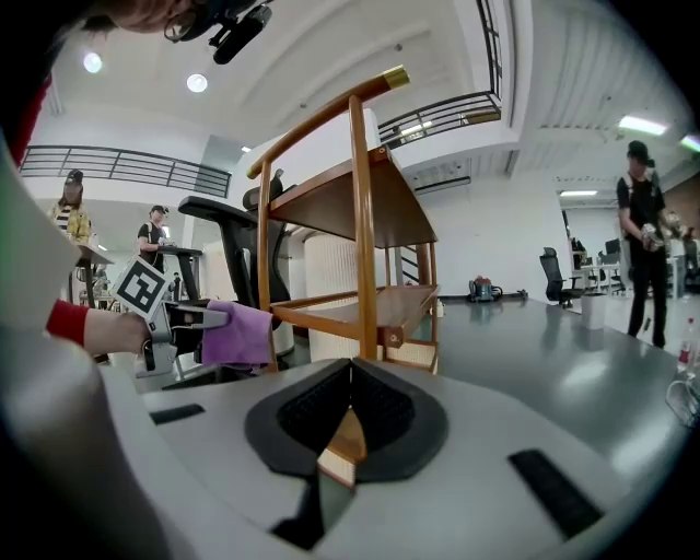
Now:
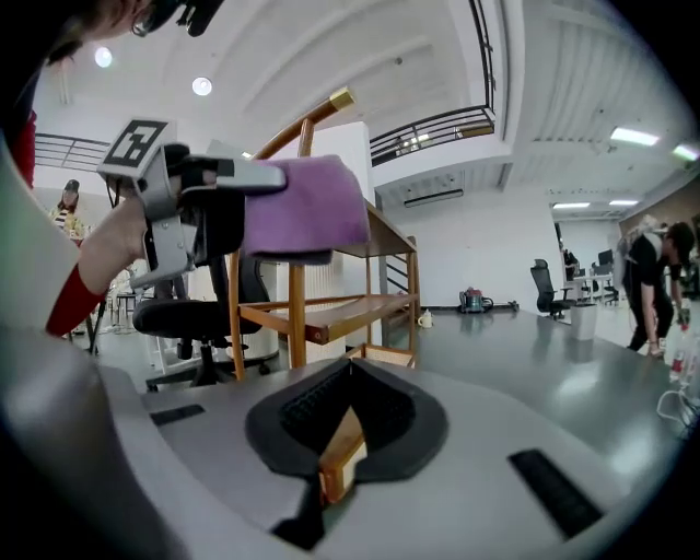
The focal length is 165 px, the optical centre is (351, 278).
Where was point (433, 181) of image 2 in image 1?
[440, 168]
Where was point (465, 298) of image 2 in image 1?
[474, 286]
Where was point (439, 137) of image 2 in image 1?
[444, 123]
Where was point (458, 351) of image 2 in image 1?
[474, 340]
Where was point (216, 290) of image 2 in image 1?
[235, 288]
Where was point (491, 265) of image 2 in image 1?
[500, 253]
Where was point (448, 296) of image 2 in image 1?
[458, 285]
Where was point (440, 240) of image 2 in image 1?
[448, 228]
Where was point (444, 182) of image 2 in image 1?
[451, 169]
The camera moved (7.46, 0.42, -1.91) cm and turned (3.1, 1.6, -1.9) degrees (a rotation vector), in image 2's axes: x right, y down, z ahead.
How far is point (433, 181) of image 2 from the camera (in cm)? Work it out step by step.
Same point in image 1: (440, 168)
Lens distortion: too large to triangulate
Depth by eye ≈ 260.4 cm
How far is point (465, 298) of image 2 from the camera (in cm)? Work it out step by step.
Same point in image 1: (474, 286)
Lens distortion: too large to triangulate
Depth by eye ≈ 256.6 cm
